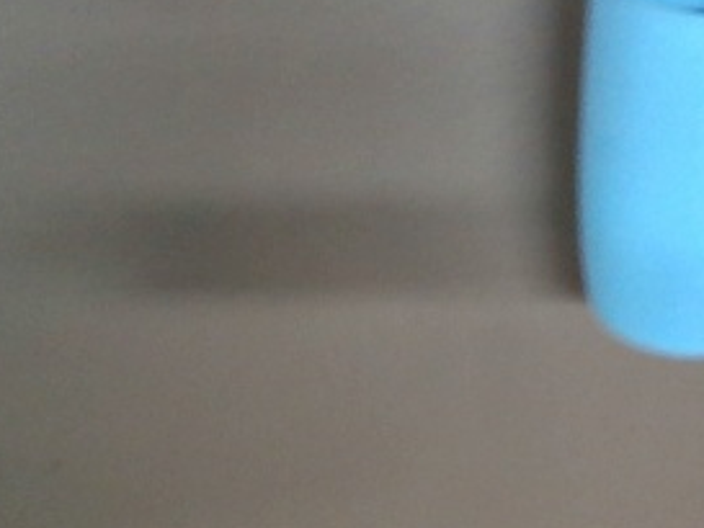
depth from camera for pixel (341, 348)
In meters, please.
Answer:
0.352 m
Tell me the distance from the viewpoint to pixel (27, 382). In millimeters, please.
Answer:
366 mm
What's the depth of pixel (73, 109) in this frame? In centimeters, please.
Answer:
32.7 cm
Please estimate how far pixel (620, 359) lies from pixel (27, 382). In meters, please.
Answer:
0.209 m
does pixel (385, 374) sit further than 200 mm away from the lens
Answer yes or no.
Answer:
yes
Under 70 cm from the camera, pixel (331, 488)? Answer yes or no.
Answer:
yes
